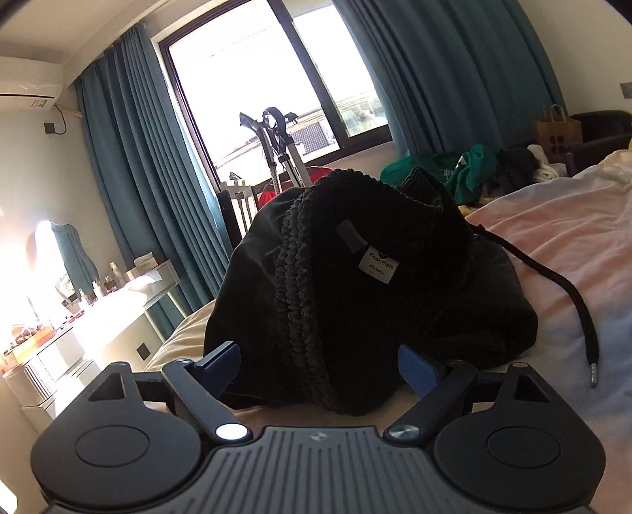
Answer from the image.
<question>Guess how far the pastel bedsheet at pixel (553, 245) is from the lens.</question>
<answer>30.1 centimeters.</answer>
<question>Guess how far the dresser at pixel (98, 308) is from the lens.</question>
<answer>109.8 centimeters.</answer>
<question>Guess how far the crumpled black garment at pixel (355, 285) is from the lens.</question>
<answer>21.9 centimeters.</answer>
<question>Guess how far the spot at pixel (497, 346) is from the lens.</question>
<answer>19.9 centimeters.</answer>
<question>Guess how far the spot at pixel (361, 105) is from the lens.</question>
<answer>161.1 centimeters.</answer>
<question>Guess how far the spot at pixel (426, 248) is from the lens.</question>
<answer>23.3 centimeters.</answer>
